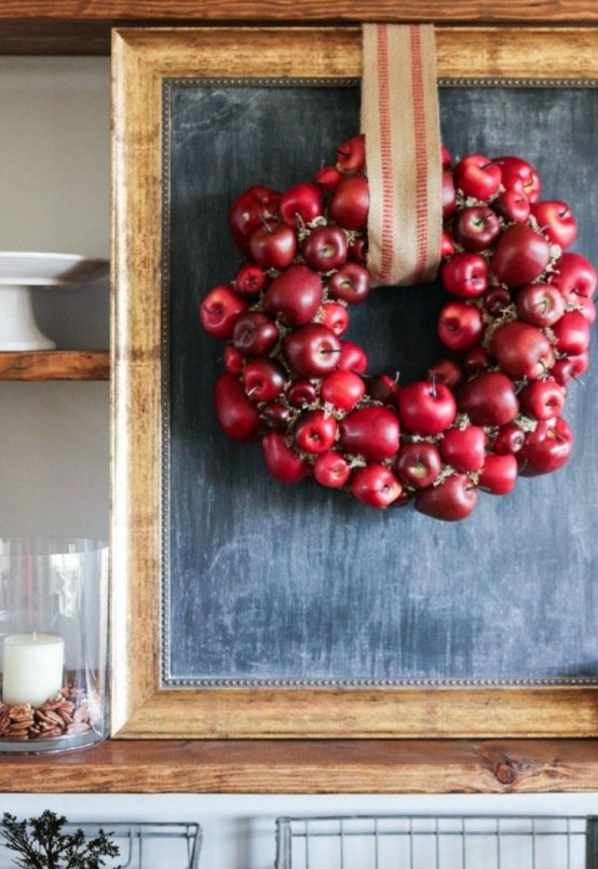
1. For this image, determine the depth of the glossy red apple at [252, 214]. Roughly is fine. Reply in plain English.
The glossy red apple at [252, 214] is at a depth of 179 cm.
2. Camera-to-point [492, 523] range? Roughly is fine. Reply in plain English.
Point [492, 523] has a depth from the camera of 185 cm.
3. How far off is the burlap ribbon at [403, 153] from whoever took this picture? Roughly is fine. Reply in plain English.
Relative to the camera, the burlap ribbon at [403, 153] sits at a depth of 178 cm.
